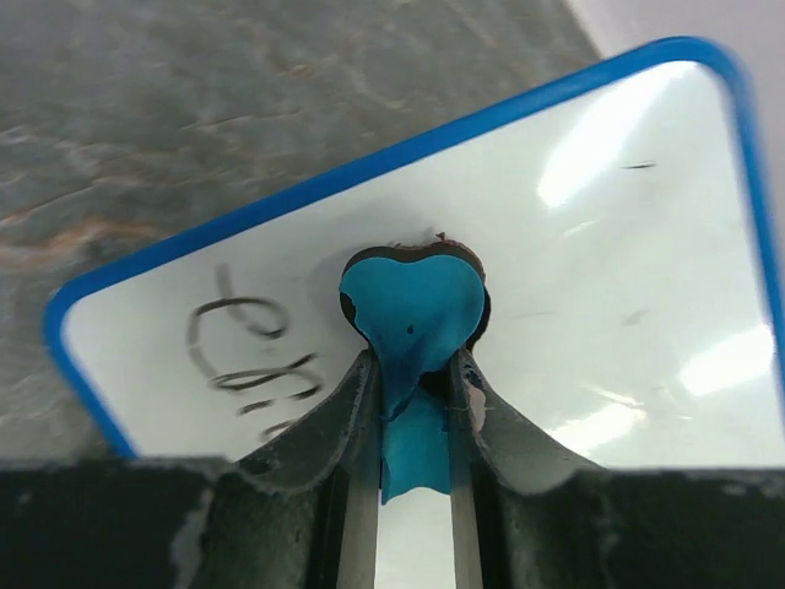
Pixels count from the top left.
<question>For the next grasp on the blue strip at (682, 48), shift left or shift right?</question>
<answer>The answer is right.</answer>
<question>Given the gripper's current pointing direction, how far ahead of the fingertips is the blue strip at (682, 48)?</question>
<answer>Approximately 4.9 cm.</answer>
